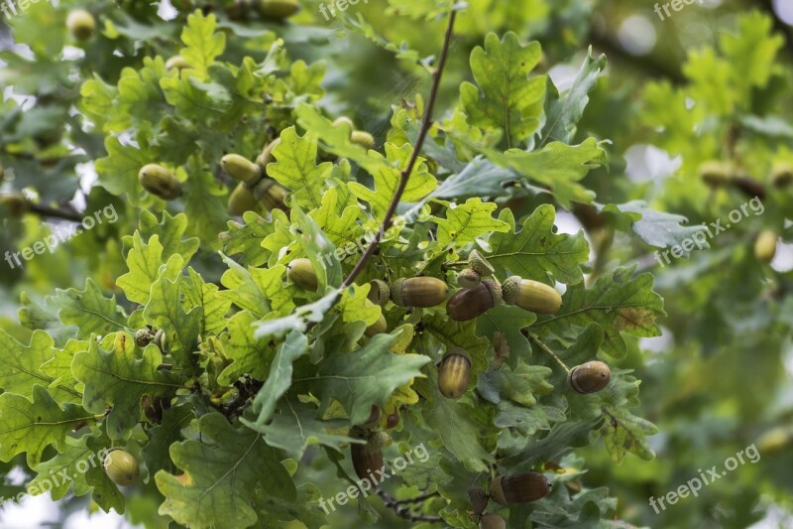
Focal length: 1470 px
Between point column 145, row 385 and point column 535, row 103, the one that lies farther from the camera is point column 535, row 103.
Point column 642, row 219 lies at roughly 27.6 inches from the camera.
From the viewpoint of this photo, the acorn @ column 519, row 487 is 26.1 inches away.
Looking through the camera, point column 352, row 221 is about 24.6 inches away.
